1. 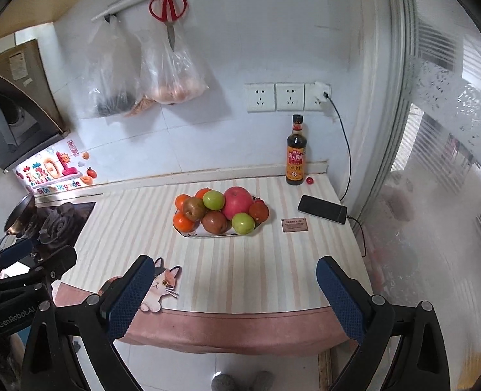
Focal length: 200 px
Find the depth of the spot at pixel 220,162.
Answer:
That's 27.9 inches.
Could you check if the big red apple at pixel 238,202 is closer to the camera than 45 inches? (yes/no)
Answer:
Yes
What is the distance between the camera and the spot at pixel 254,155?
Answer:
It's roughly 27.2 inches from the lens.
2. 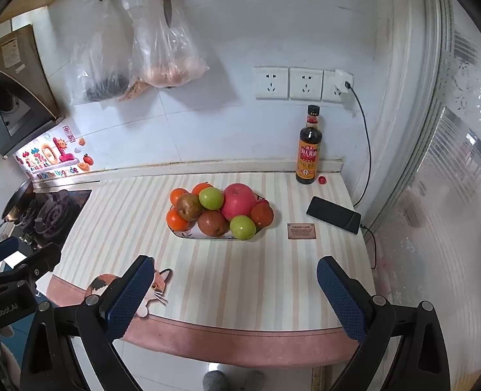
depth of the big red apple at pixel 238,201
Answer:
Depth: 18.6 inches.
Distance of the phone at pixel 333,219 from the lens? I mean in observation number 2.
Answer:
About 19.6 inches from the camera.
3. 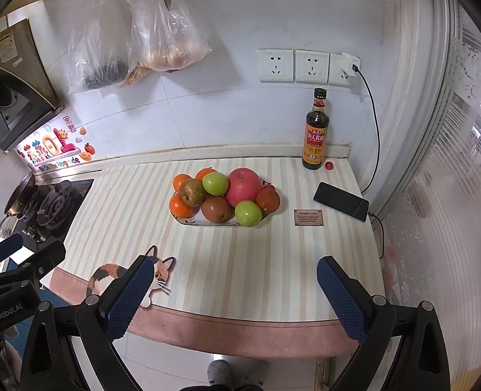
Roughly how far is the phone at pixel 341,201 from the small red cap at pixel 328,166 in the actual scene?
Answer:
About 5.1 inches apart.
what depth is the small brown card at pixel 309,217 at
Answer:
That's 18.9 inches.
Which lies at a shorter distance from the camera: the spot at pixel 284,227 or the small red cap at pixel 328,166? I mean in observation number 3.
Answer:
The spot at pixel 284,227 is nearer the lens.
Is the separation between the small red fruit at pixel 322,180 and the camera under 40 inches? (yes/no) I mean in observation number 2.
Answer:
Yes
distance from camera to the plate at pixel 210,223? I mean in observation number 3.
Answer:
Approximately 19.1 inches.
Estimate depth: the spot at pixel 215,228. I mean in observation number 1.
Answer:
It's about 20.7 inches away.
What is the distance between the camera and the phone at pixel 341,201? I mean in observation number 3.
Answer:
I'd estimate 19.2 inches.
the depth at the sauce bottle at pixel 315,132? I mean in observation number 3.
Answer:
I'd say 18.9 inches.
